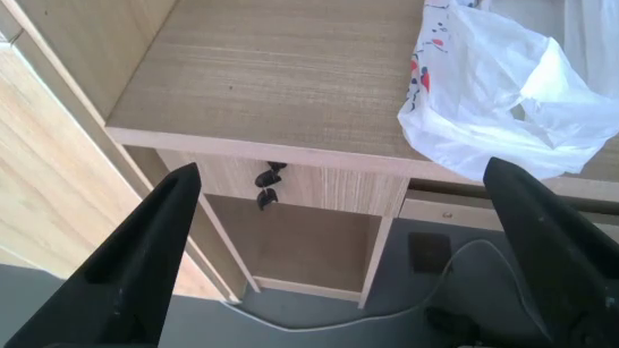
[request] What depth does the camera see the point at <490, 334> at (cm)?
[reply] 79.4 centimetres
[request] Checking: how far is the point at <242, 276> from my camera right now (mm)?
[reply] 808 millimetres
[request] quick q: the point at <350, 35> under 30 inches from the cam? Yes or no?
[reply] yes
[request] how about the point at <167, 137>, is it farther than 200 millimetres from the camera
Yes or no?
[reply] yes
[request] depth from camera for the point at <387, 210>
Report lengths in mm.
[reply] 418 millimetres
